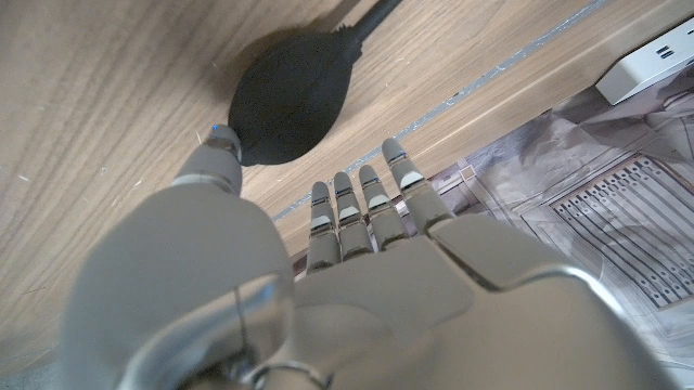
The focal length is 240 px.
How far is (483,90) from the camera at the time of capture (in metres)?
0.278

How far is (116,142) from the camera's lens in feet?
0.486

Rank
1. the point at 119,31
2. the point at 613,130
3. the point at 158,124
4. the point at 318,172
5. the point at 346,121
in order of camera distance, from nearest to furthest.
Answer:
the point at 119,31, the point at 158,124, the point at 346,121, the point at 318,172, the point at 613,130

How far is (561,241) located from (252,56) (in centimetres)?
52.7

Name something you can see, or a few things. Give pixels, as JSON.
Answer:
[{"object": "black bulb", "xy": [291, 100]}]

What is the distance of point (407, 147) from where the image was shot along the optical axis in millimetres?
337

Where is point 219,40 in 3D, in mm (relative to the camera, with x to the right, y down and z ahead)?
(-61, -74, 121)

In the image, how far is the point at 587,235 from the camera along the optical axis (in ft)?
1.324

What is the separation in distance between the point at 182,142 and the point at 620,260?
1.917ft

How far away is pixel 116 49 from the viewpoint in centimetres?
10.8

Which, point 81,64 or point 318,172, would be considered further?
point 318,172

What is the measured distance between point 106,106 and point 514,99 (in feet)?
1.397

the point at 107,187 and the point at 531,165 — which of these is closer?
the point at 107,187

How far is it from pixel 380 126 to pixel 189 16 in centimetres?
18.2

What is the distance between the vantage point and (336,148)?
261mm

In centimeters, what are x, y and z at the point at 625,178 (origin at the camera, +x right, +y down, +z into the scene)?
(43.6, -3.1, 37.4)

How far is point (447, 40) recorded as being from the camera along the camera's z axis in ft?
0.606

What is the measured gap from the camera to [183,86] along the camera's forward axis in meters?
0.134
